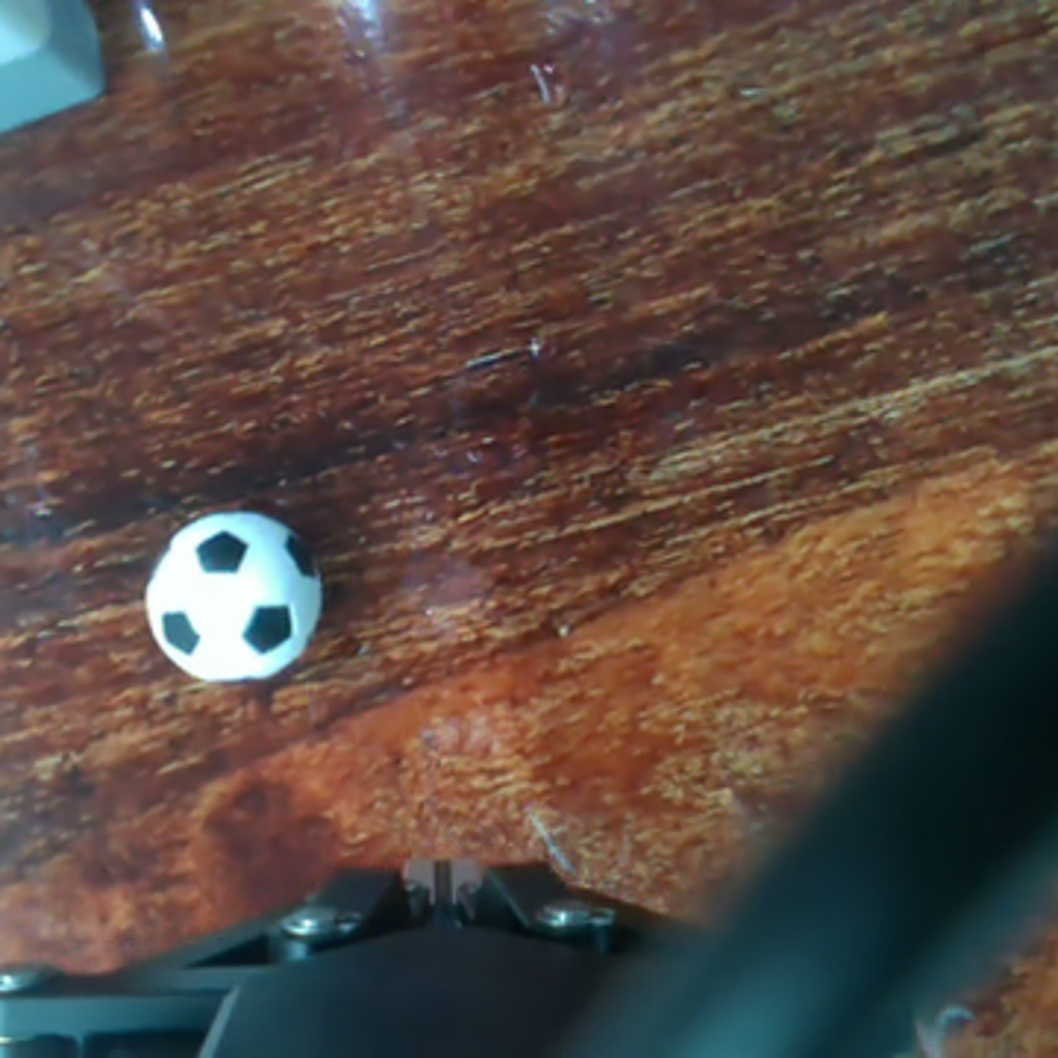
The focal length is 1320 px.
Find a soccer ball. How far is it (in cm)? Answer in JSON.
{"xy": [233, 592], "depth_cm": 26.4}
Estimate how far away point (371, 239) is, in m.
0.290
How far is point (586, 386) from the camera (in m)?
0.293
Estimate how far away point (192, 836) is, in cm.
30.1
